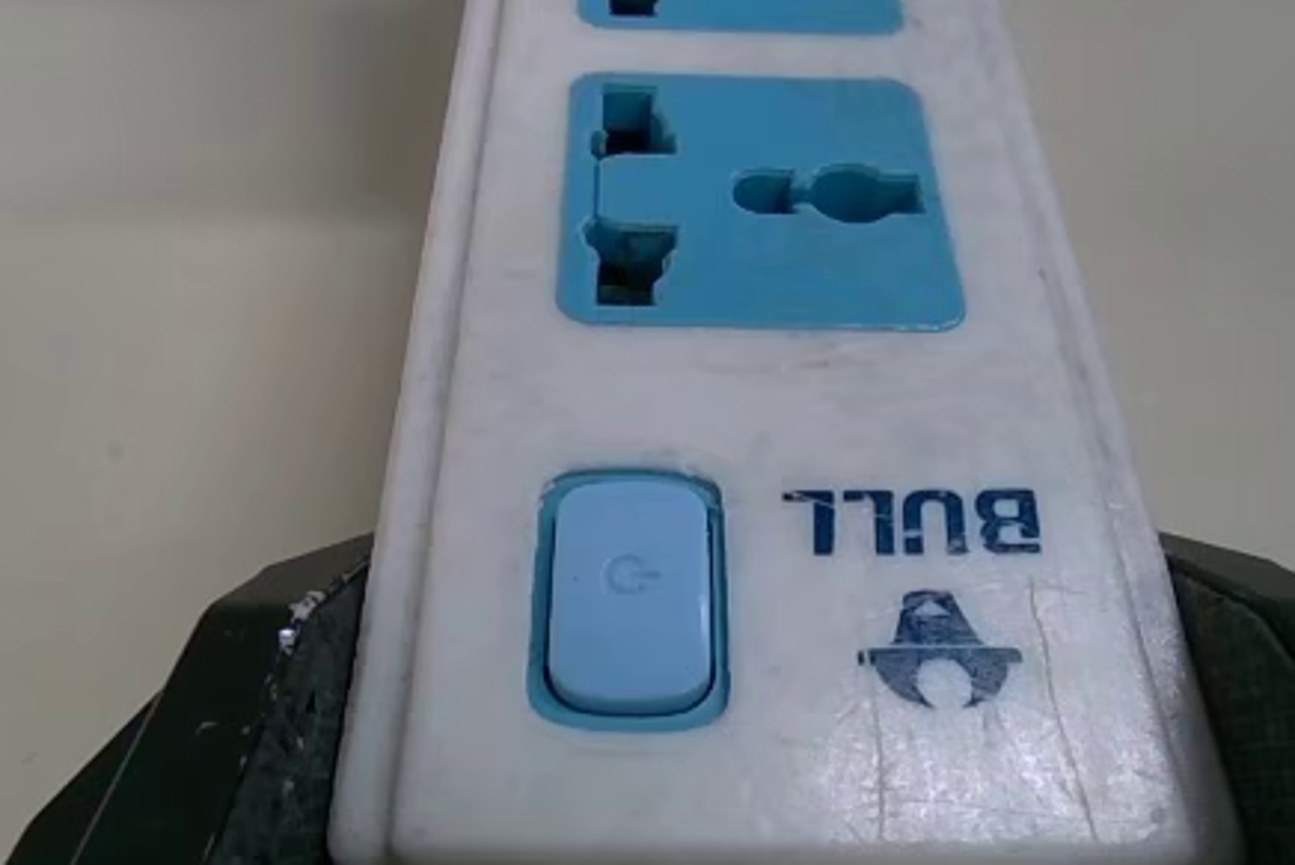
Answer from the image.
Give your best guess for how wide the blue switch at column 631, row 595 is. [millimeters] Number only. 12
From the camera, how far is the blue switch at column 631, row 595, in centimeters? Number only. 7.6
